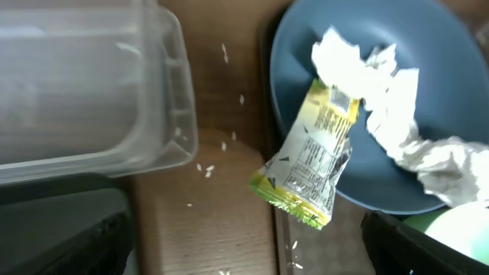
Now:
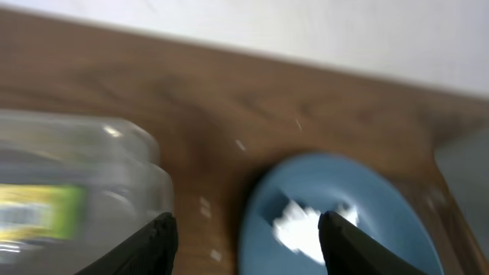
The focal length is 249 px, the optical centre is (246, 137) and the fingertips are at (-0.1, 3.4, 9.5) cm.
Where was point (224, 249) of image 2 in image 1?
[251, 94]
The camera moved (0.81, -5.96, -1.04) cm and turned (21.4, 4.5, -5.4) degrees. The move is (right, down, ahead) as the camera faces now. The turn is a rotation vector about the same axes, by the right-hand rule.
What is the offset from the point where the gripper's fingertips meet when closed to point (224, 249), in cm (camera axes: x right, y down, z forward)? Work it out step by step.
Match in image 1: (251, 94)
Lens distortion: small
With the camera's turn undone = (251, 94) rotated by (-21.4, -4.5, 5.4) degrees = (231, 188)
Disparity in y = 188 − 249 = -61 px
Pixels from centre = 188 − 137 = 51 px
Depth = (focal length × move down − pixels from centre × move ahead) / disparity = (249 × (-5.96) − 51 × (-1.04)) / (-61) = (-1484.04 − (-53.04)) / (-61) = -1431 / (-61) = 23.5 cm
Right of the camera = (x − centre x) × depth / focal length = (224 − 246) × 23.5 / 249 = -2.1 cm
Down from the camera = (y − centre y) × depth / focal length = (249 − 137) × 23.5 / 249 = 10.6 cm
Offset = (right, down, depth) − fingertips = (-2.1, 10.6, 23.5) − (-0.1, 3.4, 9.5) = (-2.0, 7.2, 14.0) cm
Between the fingers? no
